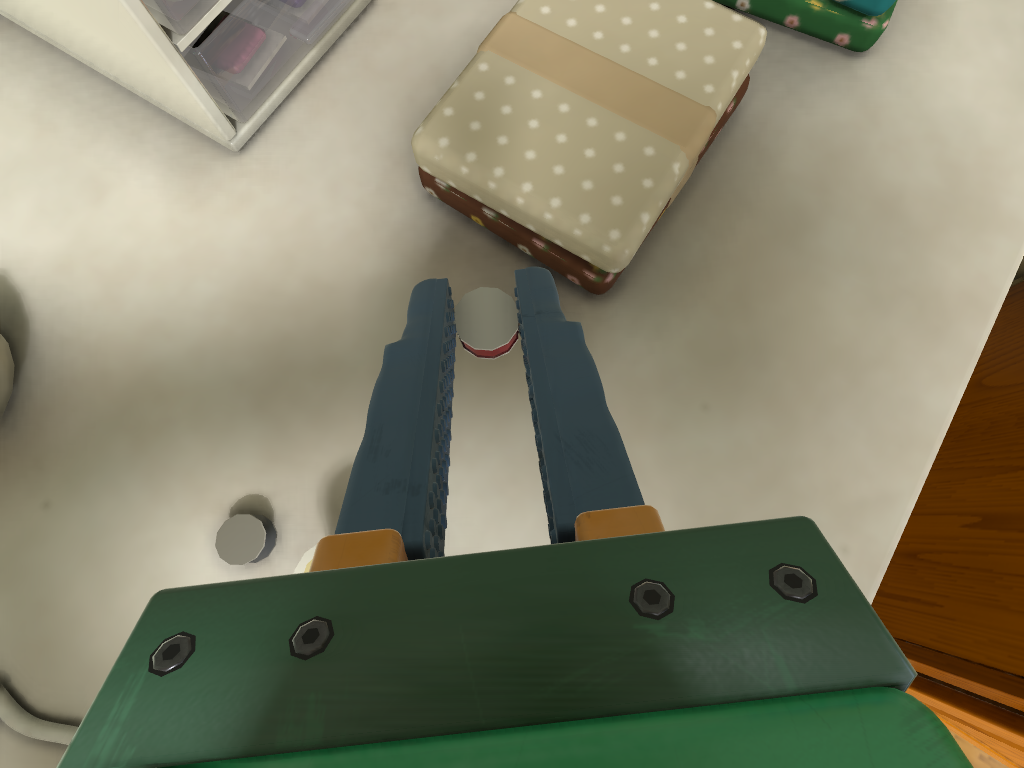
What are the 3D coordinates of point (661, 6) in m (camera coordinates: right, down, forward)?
(0.068, -0.173, 0.242)

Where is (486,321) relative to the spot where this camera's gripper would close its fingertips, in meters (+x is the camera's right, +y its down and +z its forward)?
(0.001, 0.008, -0.005)

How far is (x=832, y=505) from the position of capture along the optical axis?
22.8cm

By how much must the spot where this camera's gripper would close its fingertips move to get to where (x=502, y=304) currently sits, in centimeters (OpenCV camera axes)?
(0.6, 0.3, -0.4)

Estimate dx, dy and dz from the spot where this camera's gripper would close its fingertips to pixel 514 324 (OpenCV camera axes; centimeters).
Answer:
(0.9, 0.9, -0.5)

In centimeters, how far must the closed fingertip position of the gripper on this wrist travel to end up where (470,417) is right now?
8.5

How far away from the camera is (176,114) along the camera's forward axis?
275 millimetres

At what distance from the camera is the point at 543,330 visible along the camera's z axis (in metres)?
0.126

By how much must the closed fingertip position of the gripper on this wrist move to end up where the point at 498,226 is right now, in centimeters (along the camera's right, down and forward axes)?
(0.2, -4.7, 8.1)

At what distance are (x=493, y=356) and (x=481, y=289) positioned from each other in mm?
22

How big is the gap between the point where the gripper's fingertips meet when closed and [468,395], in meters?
0.083

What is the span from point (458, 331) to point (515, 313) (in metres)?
0.018

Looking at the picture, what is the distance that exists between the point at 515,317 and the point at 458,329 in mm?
18

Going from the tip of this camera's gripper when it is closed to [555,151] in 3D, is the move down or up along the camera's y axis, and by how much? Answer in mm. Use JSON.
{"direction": "up", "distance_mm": 71}

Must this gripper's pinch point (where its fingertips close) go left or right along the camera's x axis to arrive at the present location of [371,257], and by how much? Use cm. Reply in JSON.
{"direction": "left", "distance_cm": 6.1}

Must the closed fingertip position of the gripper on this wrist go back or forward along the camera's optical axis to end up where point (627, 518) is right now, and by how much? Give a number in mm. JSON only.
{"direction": "back", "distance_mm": 89}

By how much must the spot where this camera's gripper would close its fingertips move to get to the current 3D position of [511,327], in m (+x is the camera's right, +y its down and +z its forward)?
(0.008, 0.010, -0.005)

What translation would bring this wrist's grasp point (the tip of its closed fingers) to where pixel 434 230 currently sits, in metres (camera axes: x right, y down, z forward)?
(-0.030, -0.050, 0.098)

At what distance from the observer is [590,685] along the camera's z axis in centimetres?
5.0

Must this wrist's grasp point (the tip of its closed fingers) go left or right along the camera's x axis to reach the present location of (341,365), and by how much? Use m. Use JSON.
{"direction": "left", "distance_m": 0.071}
